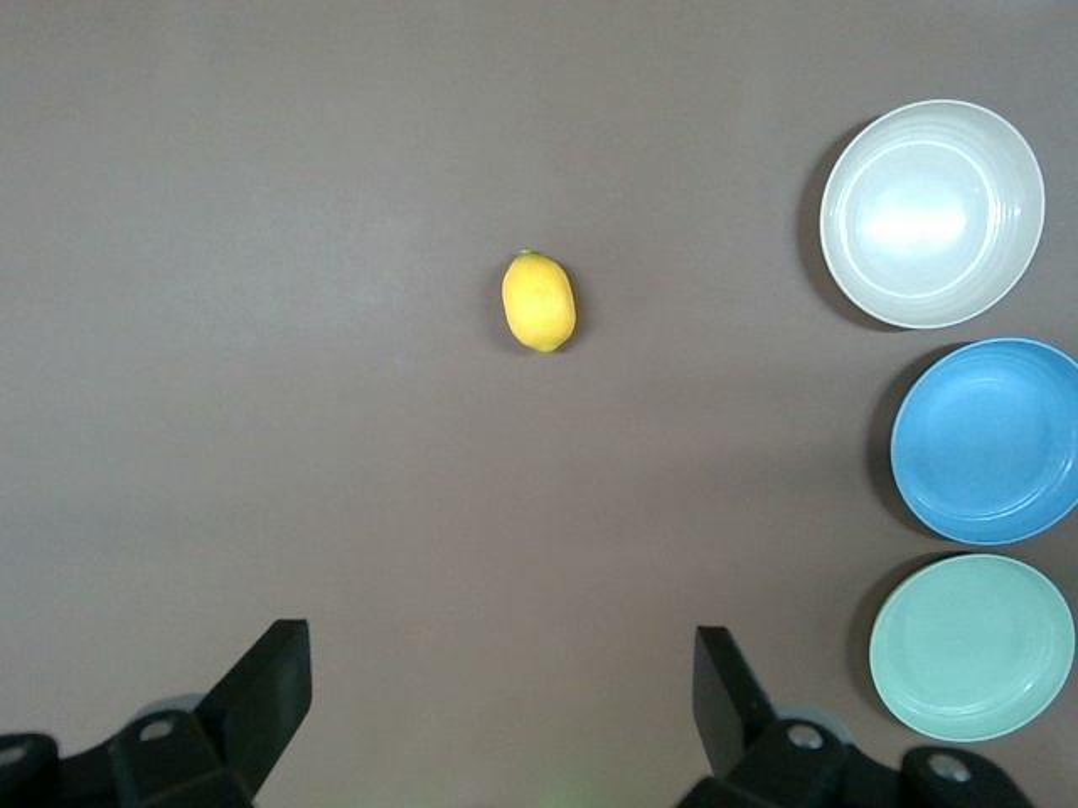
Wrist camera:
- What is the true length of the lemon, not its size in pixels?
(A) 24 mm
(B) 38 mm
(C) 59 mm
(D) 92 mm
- D
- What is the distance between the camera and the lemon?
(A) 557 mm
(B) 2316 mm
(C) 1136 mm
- A
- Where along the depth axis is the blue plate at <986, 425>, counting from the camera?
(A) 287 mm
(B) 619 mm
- B
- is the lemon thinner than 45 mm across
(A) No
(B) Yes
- A
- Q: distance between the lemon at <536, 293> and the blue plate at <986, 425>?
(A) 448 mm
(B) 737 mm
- A
